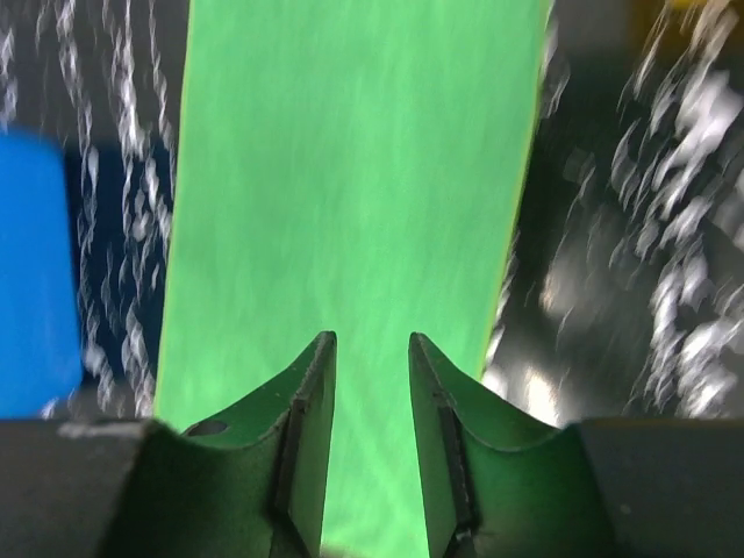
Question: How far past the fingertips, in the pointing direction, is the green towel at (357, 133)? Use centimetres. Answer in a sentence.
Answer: That'd be 22.4 centimeters.

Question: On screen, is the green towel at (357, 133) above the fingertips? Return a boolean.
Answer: True.

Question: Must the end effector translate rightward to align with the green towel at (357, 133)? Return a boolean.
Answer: False

